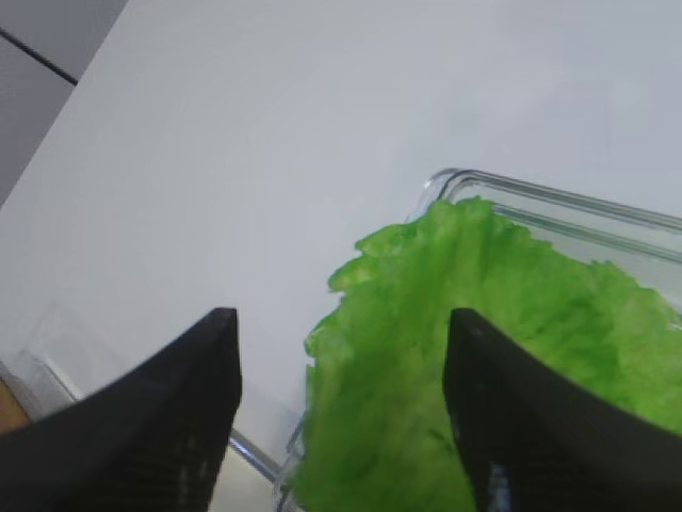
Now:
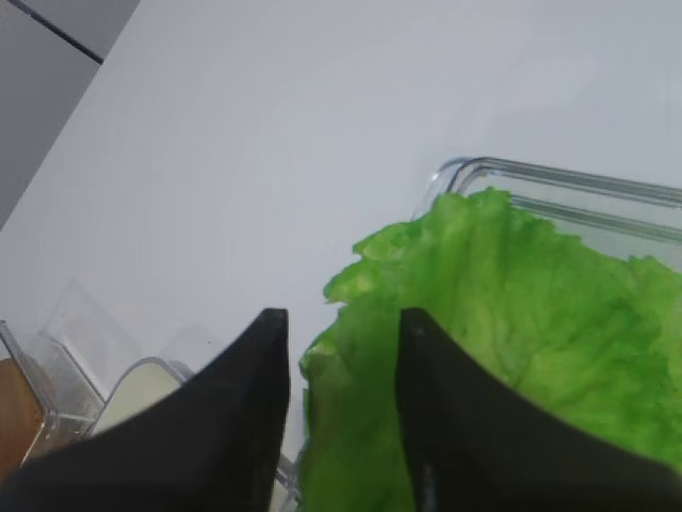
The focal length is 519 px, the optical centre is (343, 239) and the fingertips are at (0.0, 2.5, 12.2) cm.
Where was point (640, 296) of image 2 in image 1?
[599, 295]
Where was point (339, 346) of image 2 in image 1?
[340, 328]
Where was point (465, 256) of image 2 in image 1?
[452, 255]
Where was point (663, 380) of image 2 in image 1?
[613, 368]
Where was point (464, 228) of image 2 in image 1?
[452, 231]
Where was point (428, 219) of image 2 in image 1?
[423, 222]
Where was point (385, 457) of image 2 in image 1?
[375, 425]
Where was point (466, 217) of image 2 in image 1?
[455, 221]
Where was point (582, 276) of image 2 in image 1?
[550, 277]
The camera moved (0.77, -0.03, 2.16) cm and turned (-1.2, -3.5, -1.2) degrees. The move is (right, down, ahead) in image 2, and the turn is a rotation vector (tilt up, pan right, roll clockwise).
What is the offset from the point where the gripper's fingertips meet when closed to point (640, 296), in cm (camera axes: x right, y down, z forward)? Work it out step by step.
Same point in image 1: (599, 295)
Lens distortion: small, but there's too little parallax to triangulate reliably
Depth: about 15.4 cm
Right of the camera = (x - centre x) * depth / focal length = (640 - 343) * 15.4 / 519 = 8.8 cm
Down from the camera = (y - centre y) * depth / focal length = (296 - 239) * 15.4 / 519 = 1.7 cm
From the fingertips = (right, down, depth) - fingertips = (8.8, 1.7, 15.4) - (0.0, 2.5, 12.2) = (8.8, -0.8, 3.2) cm
Between the fingers? no
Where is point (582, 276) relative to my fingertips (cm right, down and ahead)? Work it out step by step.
Same point in image 1: (550, 277)
Lens distortion: small
Corrected for the turn = (550, 277) rotated by (1.2, 3.5, 1.2) degrees = (587, 272)
Shift in x = 587 - 582 = 5 px, too small to triangulate
Depth: about 15.8 cm
Right of the camera = (x - centre x) * depth / focal length = (582 - 343) * 15.8 / 519 = 7.3 cm
Down from the camera = (y - centre y) * depth / focal length = (276 - 239) * 15.8 / 519 = 1.1 cm
From the fingertips = (right, down, depth) - fingertips = (7.3, 1.1, 15.8) - (0.0, 2.5, 12.2) = (7.3, -1.4, 3.6) cm
Between the fingers? no
